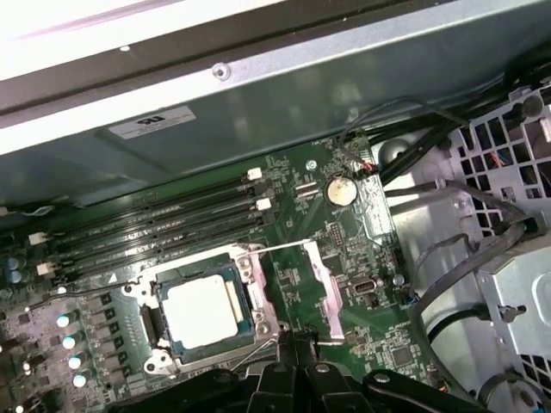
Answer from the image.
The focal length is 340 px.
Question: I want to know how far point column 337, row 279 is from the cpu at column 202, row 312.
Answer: 9.5 centimeters

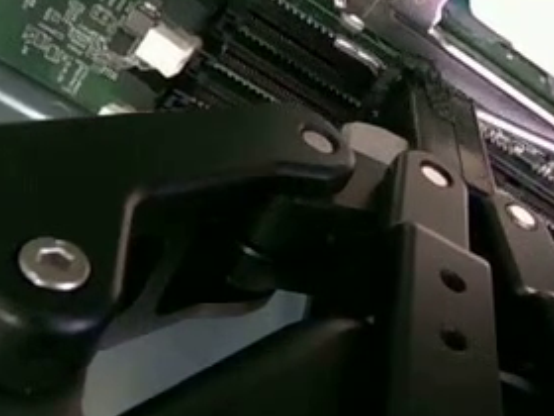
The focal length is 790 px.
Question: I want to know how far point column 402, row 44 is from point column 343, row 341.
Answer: 8.1 centimeters

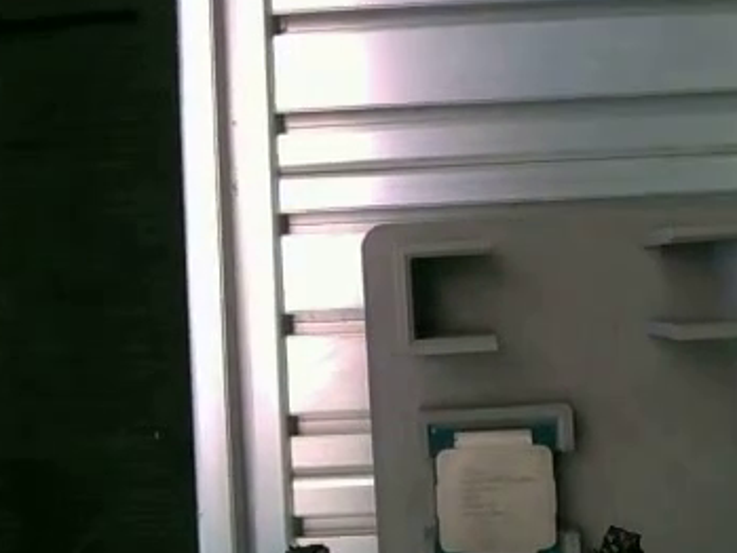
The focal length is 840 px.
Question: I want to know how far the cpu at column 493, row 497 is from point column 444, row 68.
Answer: 16.5 centimeters

